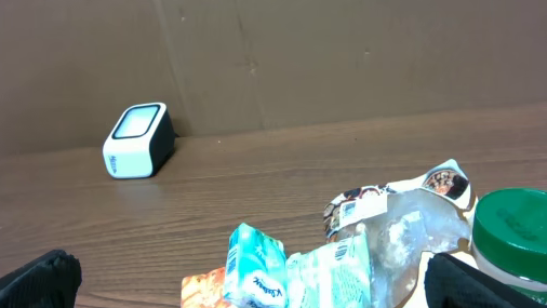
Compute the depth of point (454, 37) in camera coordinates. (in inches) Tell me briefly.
Depth: 21.0 inches.
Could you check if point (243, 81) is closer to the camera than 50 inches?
yes
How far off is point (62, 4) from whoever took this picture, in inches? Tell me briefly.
24.3 inches from the camera.
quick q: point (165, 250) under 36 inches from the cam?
yes
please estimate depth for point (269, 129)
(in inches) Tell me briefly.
Roughly 26.0 inches from the viewpoint.
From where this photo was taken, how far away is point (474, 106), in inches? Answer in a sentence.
The depth is 22.8 inches.
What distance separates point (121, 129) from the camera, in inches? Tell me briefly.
Around 23.2 inches.
